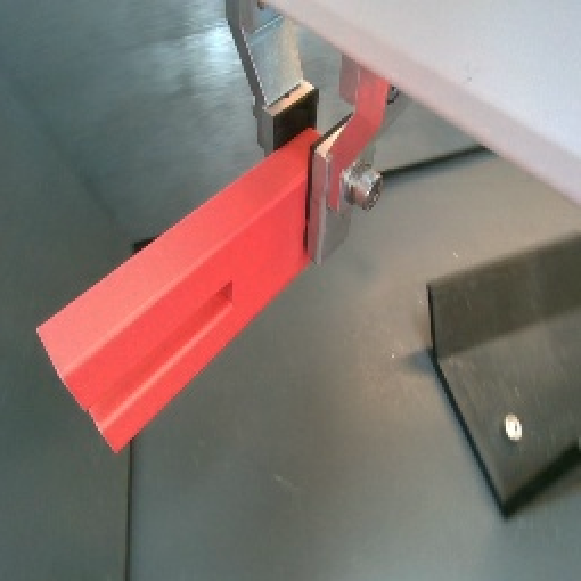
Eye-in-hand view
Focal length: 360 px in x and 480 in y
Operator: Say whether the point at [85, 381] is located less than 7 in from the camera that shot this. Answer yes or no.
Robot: yes
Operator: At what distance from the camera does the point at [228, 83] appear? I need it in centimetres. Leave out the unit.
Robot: 30.4
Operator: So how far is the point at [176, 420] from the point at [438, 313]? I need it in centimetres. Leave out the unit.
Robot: 18.1
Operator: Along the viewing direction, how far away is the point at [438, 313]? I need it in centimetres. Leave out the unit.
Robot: 23.6
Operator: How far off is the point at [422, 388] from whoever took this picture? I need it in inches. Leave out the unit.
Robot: 9.4
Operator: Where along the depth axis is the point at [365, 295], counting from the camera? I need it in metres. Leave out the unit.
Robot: 0.278
